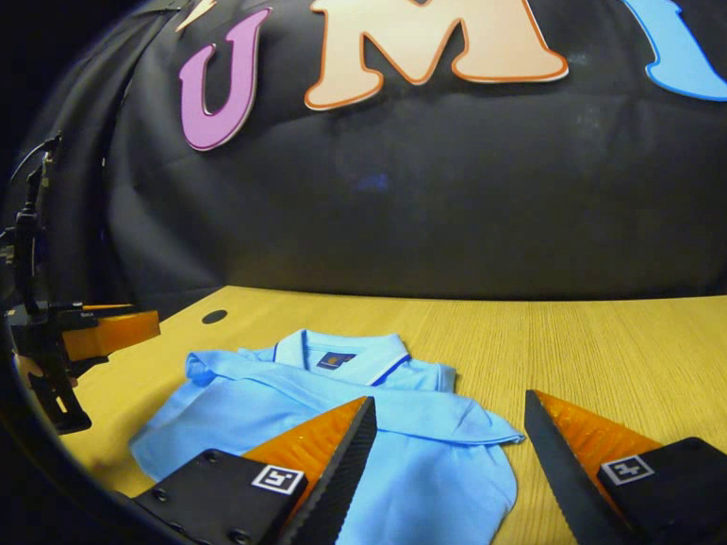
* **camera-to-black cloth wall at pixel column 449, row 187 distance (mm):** 357
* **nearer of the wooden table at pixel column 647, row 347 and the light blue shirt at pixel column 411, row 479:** light blue shirt
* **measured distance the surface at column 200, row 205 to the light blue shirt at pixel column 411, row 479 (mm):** 608
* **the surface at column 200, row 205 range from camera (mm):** 538
